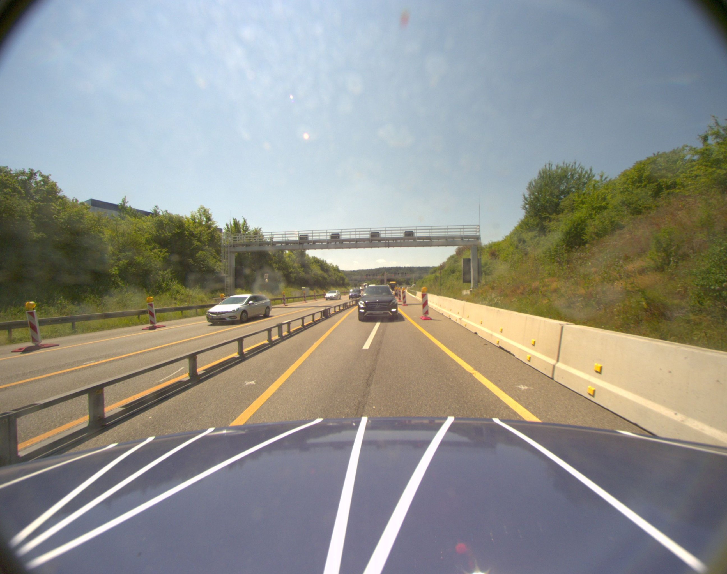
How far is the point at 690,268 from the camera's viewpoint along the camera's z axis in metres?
7.67

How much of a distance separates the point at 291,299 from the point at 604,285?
3566 centimetres

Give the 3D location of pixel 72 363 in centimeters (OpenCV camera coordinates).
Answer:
(-774, 194, 675)

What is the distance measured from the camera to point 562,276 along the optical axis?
42.2 feet

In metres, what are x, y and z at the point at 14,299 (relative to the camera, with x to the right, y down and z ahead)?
(-18.19, 0.52, 13.25)

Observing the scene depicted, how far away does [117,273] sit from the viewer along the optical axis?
62.8 ft

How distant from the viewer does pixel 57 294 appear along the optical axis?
1496cm

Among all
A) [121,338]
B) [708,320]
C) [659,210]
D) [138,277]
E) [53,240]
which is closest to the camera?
[708,320]

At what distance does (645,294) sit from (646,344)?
7.42ft

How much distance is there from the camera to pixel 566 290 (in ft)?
37.0

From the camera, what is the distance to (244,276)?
35.6 meters

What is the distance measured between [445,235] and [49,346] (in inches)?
1049

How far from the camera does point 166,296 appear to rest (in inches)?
866

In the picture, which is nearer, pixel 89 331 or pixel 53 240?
pixel 89 331

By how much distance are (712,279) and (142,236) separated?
38434mm

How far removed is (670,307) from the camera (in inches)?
267

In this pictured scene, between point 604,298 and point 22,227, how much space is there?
92.9 ft

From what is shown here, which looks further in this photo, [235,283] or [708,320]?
[235,283]

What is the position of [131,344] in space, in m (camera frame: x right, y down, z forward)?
(-8.23, 1.94, 9.00)

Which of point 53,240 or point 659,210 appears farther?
point 53,240

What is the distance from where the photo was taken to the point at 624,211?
15337 mm

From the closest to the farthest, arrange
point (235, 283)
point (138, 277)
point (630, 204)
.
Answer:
1. point (630, 204)
2. point (138, 277)
3. point (235, 283)

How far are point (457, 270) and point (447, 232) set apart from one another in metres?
10.2
